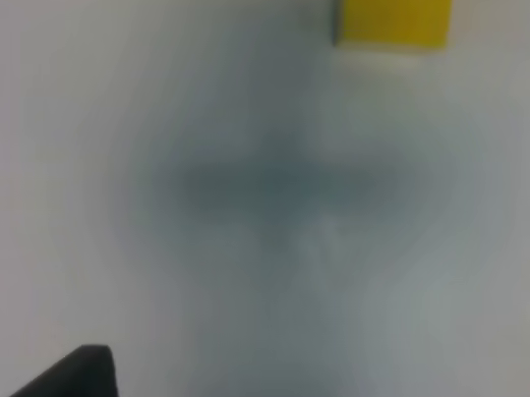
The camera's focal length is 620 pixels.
I'm trying to aim at the yellow block — tell me the sideways and up/down shift.
Right 2 centimeters, up 6 centimeters

If the gripper moves 20 centimeters in the direction it points, is it still short of the yellow block, or not? Reply YES or NO.
NO

